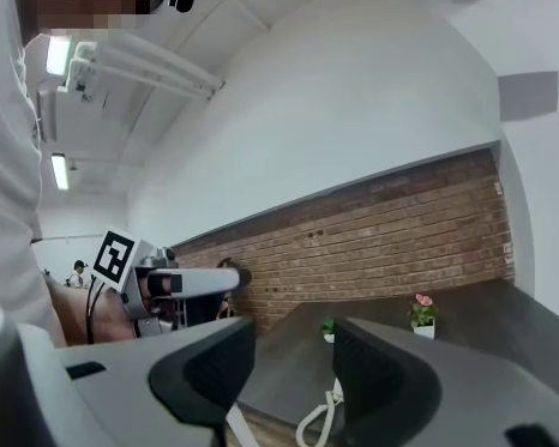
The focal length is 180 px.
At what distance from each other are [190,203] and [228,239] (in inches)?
23.71

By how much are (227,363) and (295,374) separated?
0.585 metres

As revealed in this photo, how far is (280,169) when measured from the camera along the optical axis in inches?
44.65

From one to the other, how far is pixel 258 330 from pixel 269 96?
1.896 metres

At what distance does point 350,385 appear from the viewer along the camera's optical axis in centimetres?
6.6

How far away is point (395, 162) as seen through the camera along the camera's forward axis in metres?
0.752

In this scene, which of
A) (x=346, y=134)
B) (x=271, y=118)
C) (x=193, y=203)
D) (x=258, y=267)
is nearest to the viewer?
(x=346, y=134)

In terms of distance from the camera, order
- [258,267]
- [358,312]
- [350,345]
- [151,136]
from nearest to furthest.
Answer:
[350,345] → [358,312] → [258,267] → [151,136]

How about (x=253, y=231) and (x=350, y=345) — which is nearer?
(x=350, y=345)

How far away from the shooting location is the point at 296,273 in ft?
4.019

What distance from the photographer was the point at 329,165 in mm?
948

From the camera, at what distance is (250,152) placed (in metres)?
1.289

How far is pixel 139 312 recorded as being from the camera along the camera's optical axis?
6.00 inches

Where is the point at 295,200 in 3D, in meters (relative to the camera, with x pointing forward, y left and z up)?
(1.091, -0.098, 0.139)

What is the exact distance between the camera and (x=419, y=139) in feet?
2.224

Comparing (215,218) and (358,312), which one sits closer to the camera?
(358,312)

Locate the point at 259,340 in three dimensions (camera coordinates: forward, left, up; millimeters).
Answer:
(754, 98, -551)

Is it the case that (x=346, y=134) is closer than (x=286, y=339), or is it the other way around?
(x=286, y=339)

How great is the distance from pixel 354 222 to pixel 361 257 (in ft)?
0.682

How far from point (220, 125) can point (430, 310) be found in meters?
1.902

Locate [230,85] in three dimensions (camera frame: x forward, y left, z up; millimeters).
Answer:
(1465, 469, 1303)

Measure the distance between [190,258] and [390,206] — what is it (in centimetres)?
216.6

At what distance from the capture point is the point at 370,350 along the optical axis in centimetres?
5.8
